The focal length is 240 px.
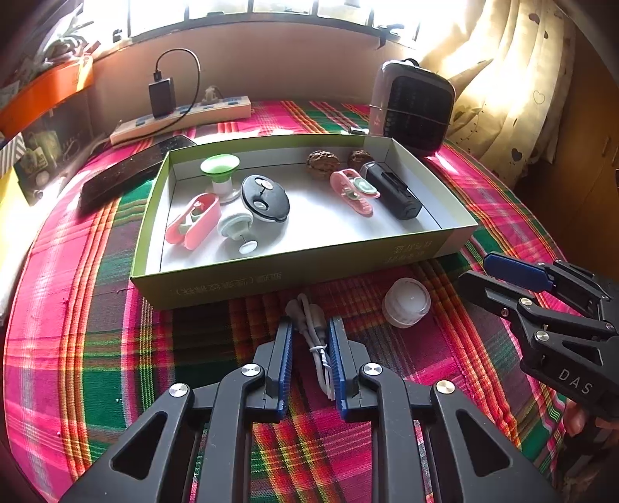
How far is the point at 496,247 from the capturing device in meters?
0.20

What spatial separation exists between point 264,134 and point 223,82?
0.27m

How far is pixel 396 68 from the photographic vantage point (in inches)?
8.13

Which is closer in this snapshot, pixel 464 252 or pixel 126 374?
pixel 126 374

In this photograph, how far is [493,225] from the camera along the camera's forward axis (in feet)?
0.74

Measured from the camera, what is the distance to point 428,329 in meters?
0.14

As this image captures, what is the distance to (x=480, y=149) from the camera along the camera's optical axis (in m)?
0.55

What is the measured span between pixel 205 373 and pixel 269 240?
9.9cm

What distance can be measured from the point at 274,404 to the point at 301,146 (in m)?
0.22

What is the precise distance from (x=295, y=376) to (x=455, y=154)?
0.47m

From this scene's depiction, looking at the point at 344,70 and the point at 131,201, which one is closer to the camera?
the point at 131,201

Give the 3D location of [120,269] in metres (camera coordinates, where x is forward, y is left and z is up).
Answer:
(0.139, 0.143, -0.005)

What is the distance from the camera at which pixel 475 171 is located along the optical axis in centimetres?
33.0

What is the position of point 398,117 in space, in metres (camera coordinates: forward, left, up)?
(0.252, -0.115, 0.188)

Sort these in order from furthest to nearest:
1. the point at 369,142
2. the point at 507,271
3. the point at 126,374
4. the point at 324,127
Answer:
the point at 324,127 → the point at 369,142 → the point at 507,271 → the point at 126,374

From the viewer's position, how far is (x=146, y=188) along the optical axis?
19.8cm

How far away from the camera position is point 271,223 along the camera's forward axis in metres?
0.18

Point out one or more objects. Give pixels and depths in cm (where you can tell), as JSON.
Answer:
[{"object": "bundled white cable", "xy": [315, 341]}, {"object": "black round case", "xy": [265, 197], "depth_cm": 17.0}, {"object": "small white round jar", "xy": [406, 302], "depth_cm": 12.9}, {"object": "shallow green-sided box", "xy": [271, 279], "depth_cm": 13.0}, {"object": "green suction cup", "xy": [219, 166], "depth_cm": 16.9}]
